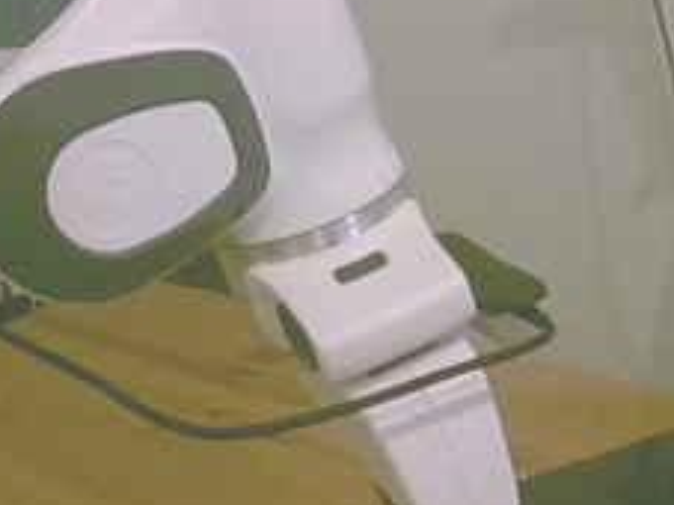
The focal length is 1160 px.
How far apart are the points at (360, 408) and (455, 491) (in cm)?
4.6
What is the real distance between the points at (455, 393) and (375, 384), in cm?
2.9
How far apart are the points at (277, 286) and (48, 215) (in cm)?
9.9
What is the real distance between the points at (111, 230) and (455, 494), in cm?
15.6
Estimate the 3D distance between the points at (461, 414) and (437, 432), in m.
0.011
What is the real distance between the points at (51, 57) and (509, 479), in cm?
22.5
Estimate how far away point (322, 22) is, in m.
0.446
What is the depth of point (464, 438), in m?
0.419
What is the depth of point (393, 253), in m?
0.448
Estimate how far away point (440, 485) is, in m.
0.418
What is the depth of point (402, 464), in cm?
41.5
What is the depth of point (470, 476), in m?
0.420
